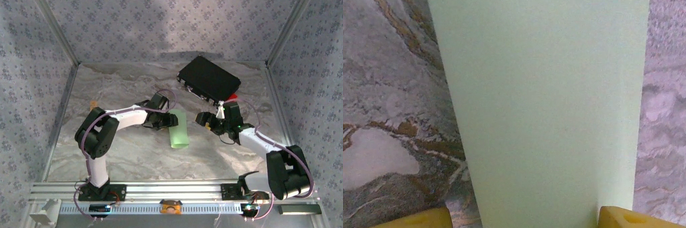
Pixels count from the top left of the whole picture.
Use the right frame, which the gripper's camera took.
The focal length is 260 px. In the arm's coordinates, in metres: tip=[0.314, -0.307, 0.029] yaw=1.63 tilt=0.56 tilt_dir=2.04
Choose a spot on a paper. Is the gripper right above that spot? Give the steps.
Paper: pixel (543, 96)
Going straight down, the gripper lands at: (523, 221)
Gap right in the picture: about 0.003 m
Gap up in the picture: about 0.045 m
Picture right, in the arm's axes = (cos(yaw), sin(yaw)) = (cos(1.63), sin(1.63)) = (-0.059, 0.998)
Picture up, in the arm's axes = (-sin(yaw), cos(yaw)) = (-0.998, -0.059)
Move = gap right * picture right + gap up * picture up = 0.003 * (-0.059, 0.998) + 0.045 * (-0.998, -0.059) = (-0.045, 0.000) m
New position = tip + move = (0.314, -0.307) + (-0.045, 0.000) = (0.269, -0.307) m
Distance to move = sqrt((-0.045)^2 + 0.000^2) = 0.045 m
Lined up (within 0.02 m)? 0.045 >= 0.02, so no
